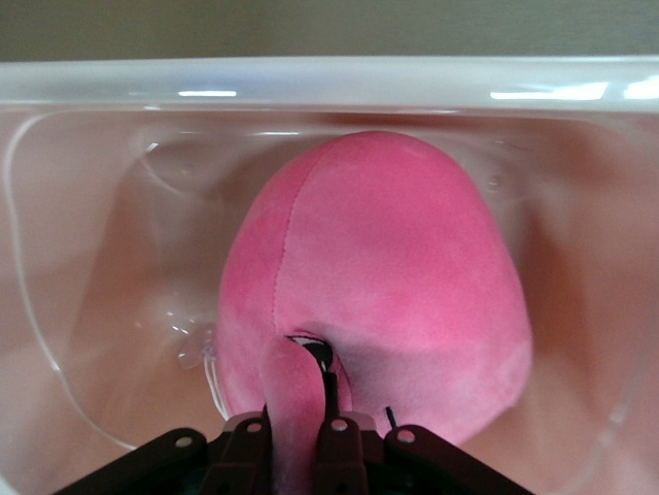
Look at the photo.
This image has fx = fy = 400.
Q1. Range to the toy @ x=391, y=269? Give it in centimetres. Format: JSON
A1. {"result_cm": 15.4}

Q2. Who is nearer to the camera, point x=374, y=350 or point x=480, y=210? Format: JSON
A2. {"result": "point x=374, y=350"}

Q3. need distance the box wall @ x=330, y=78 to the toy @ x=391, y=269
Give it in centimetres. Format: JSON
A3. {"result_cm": 7.4}

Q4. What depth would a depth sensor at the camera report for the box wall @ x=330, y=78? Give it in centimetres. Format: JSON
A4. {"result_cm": 11.1}

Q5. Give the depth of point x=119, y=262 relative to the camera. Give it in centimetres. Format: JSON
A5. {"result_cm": 28.1}

